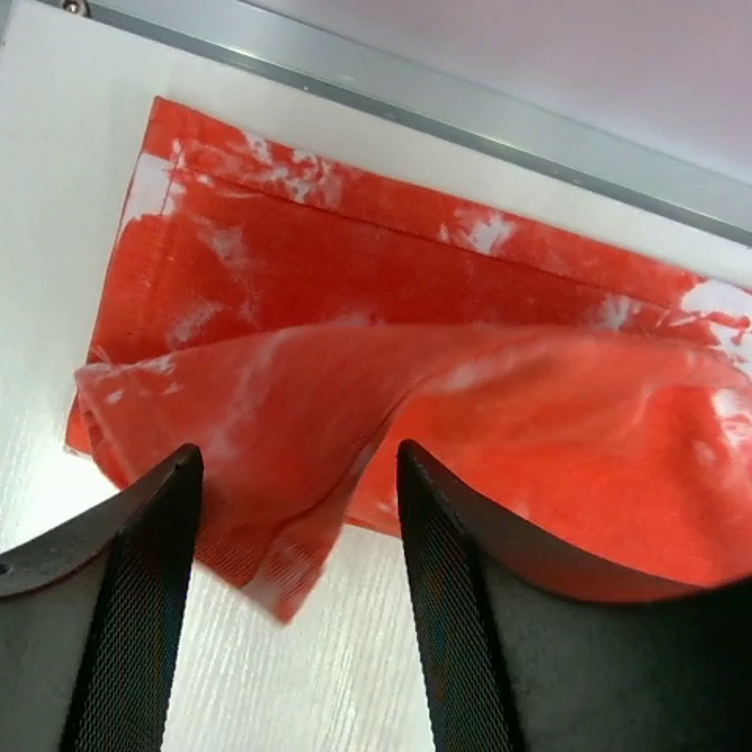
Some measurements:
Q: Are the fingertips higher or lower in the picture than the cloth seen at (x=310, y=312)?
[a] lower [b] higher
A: a
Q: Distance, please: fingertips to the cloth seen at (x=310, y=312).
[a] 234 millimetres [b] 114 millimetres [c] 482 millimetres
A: b
